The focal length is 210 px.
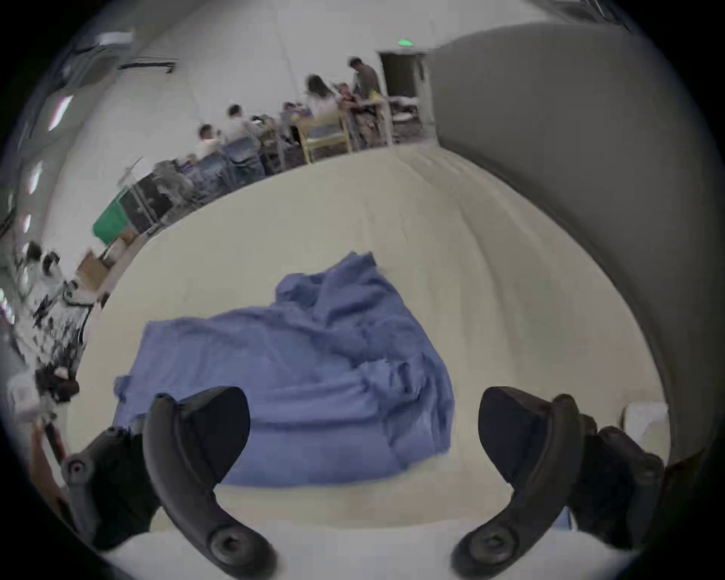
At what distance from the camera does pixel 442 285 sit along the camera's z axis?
0.322 m

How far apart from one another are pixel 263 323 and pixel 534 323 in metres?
0.418

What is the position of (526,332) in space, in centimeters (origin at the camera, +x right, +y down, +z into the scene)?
(23.3, 6.0, 24.2)

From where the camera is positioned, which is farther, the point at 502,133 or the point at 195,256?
the point at 195,256

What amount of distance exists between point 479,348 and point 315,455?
0.242m

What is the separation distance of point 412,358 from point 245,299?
0.324 m

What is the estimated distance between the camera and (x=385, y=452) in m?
0.187

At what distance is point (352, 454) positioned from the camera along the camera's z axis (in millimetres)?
191

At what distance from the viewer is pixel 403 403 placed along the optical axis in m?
0.215

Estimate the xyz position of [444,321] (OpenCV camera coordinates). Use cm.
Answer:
(11.4, 4.3, 28.3)

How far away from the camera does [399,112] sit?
3.043m

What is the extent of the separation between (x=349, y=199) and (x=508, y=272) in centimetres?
43.7

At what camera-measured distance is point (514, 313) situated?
26.7 centimetres

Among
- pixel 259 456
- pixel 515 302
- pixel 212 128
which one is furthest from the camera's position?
pixel 212 128

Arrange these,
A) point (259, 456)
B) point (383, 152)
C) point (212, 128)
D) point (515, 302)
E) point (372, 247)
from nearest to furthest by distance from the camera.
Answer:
point (259, 456)
point (515, 302)
point (372, 247)
point (383, 152)
point (212, 128)

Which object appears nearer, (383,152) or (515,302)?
(515,302)

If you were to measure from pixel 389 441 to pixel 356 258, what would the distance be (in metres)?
0.263

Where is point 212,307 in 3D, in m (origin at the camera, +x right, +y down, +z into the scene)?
(-0.318, 0.037, 0.383)

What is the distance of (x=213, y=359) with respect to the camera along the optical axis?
0.296 m

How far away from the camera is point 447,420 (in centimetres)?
19.7

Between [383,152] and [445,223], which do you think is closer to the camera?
[445,223]

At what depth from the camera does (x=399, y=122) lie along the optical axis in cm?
327.5

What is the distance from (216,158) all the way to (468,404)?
139.91 inches
